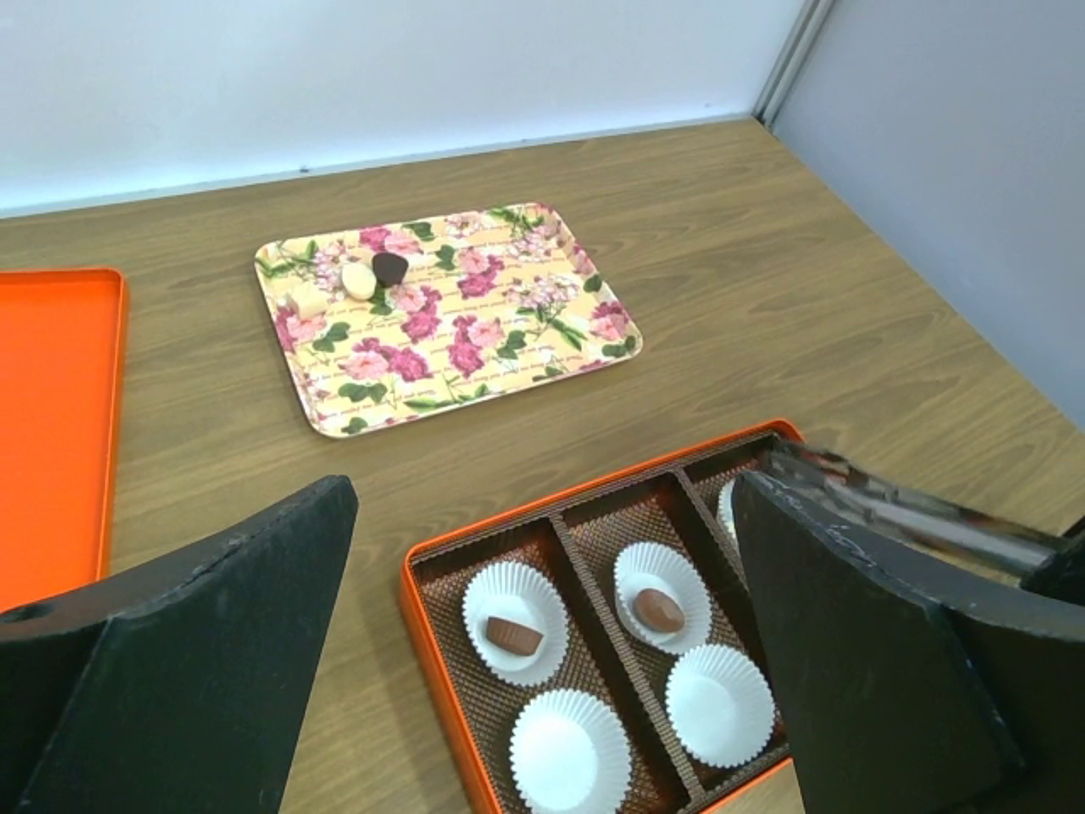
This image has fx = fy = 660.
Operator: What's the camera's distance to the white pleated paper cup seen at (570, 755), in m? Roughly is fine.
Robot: 0.39 m
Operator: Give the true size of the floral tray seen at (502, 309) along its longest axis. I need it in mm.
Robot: 297 mm
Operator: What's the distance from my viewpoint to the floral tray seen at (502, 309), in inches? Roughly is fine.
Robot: 24 in
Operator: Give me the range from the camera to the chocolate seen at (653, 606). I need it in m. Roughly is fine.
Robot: 0.45 m
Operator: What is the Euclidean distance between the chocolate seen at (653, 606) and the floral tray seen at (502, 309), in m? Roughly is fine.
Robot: 0.29 m
